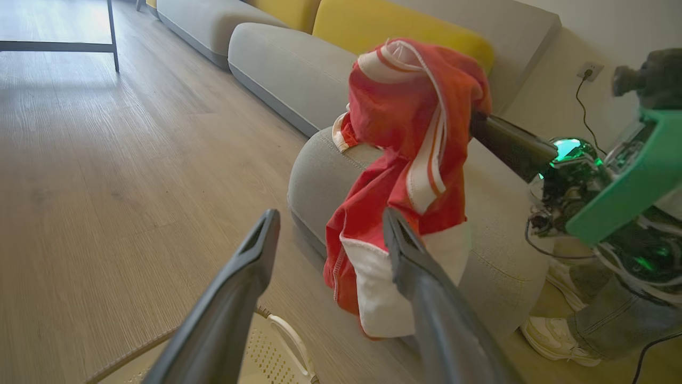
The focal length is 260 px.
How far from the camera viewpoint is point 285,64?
1.21 meters

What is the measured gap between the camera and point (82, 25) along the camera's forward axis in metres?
1.59

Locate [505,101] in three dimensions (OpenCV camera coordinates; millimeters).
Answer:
(978, -475, 1491)

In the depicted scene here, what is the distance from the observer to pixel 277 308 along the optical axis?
59.8 cm

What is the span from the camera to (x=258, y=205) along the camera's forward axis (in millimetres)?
838

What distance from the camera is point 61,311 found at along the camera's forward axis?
46.7cm

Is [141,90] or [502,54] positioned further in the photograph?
[502,54]

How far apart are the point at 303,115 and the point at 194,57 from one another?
3.586 feet

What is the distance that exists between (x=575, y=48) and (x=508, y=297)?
5.671 ft

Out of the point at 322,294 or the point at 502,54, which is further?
the point at 502,54

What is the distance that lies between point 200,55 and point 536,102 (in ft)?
7.26

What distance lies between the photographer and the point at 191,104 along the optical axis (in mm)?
1218

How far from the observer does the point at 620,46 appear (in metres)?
1.27

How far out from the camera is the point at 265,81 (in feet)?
4.40

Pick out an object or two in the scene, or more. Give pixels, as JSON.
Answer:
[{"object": "hanging garment", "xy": [410, 160]}]

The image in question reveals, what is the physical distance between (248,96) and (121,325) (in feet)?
4.14

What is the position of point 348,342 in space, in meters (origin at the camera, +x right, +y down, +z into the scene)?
(0.024, 0.365, 0.588)

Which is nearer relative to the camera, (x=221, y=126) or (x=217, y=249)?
(x=217, y=249)
